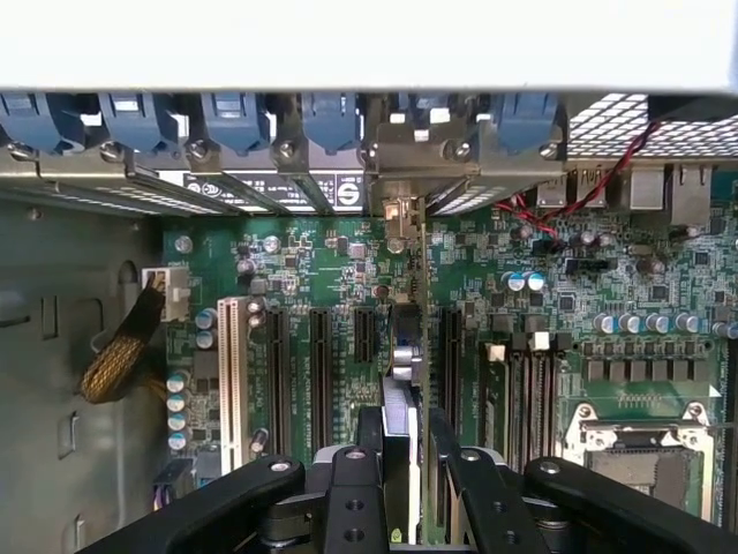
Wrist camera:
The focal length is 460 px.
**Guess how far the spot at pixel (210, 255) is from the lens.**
~21.4 cm.

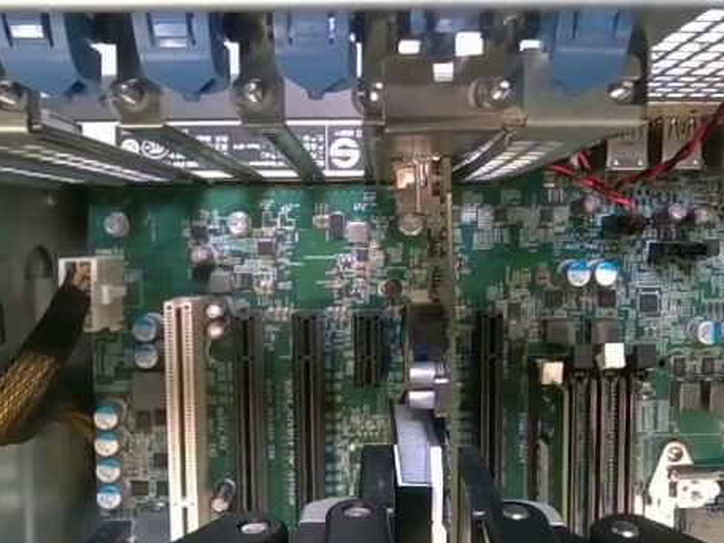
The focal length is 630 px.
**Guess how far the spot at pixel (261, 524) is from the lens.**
~10.3 cm.

